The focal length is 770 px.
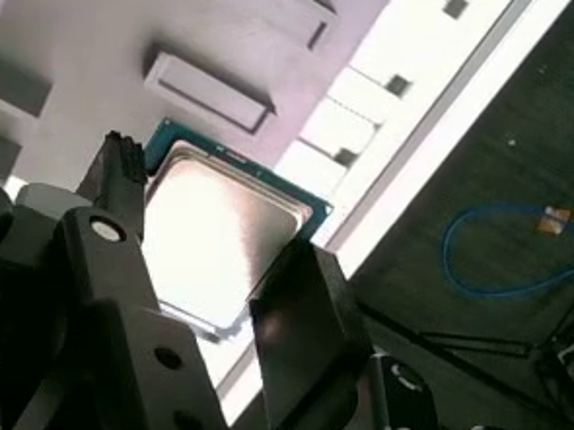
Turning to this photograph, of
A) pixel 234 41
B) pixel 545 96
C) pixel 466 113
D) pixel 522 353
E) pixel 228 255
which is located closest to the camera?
pixel 228 255

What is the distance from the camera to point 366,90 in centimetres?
36.5

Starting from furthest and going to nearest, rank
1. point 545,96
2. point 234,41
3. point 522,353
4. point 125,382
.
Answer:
point 522,353 > point 545,96 > point 234,41 > point 125,382

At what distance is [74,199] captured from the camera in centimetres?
12.6

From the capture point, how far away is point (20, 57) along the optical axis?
327 mm

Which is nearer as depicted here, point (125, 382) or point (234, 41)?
point (125, 382)

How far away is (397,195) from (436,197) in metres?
1.01

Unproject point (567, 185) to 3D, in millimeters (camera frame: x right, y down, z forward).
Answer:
(466, -46, 1404)

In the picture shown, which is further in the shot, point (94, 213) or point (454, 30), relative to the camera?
point (454, 30)

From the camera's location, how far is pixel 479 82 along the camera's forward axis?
0.37 meters

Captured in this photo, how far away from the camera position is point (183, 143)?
143 mm

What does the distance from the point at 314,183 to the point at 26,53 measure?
0.485 feet

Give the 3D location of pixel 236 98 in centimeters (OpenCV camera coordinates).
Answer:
(-2.3, -5.0, 34.1)

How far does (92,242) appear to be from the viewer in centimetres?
10.5

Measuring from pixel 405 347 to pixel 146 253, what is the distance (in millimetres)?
1374

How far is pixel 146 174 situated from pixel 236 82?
0.21 metres

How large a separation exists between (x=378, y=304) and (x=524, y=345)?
0.28 meters

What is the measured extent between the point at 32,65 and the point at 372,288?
1.17 metres

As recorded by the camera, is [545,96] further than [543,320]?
No

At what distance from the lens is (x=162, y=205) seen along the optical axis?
0.15 metres

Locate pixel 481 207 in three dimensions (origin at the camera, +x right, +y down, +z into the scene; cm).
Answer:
(32.8, -1.1, 140.3)

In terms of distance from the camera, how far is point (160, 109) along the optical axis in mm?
348

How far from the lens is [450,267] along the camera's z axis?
1.45 meters
